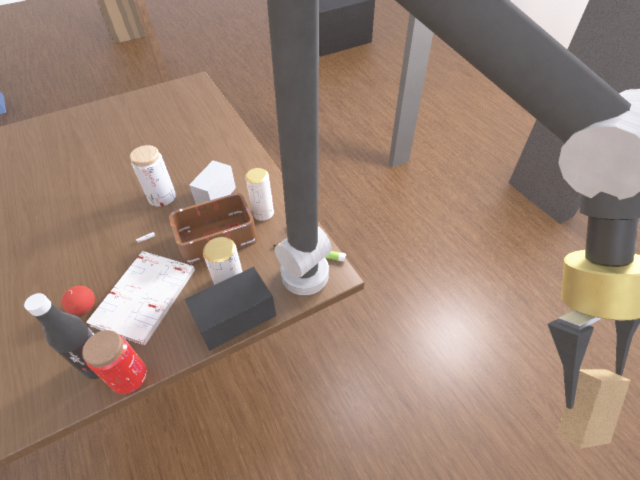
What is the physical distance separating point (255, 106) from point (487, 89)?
1.561m

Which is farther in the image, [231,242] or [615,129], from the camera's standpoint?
[231,242]

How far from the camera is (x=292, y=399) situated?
1521 millimetres

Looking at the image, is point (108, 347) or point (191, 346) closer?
point (108, 347)

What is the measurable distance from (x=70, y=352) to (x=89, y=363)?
5.9cm

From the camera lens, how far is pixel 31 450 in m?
0.743

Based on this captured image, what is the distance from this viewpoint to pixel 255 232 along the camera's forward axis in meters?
0.998

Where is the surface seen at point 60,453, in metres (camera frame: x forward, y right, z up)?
(1.416, -0.875, -0.720)

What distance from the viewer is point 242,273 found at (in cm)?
86.2

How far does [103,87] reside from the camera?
2920 mm

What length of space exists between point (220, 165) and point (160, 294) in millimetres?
368

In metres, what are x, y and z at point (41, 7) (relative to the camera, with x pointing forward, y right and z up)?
(3.827, -2.537, 2.118)

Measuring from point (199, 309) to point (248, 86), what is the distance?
242.4 centimetres

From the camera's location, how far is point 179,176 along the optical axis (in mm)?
1175

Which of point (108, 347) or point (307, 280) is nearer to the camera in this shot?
point (108, 347)

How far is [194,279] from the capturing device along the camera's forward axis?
0.949 metres

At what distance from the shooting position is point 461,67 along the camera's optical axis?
9.932 feet
